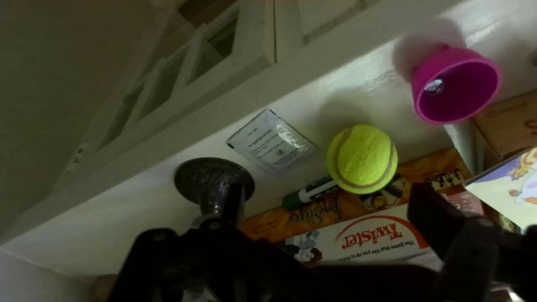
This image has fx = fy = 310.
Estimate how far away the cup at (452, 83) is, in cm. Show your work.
Actual span ≈ 5.9 cm
Edges: (430, 54), (475, 114)
Apparent span = sqrt((475 - 430)^2 + (114 - 54)^2) = 75 px
Depth = focal length * actual span / apparent span = 310 * 5.9 / 75 = 24.4 cm
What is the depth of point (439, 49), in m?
0.238
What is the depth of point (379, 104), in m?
0.278
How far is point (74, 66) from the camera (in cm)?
75.6
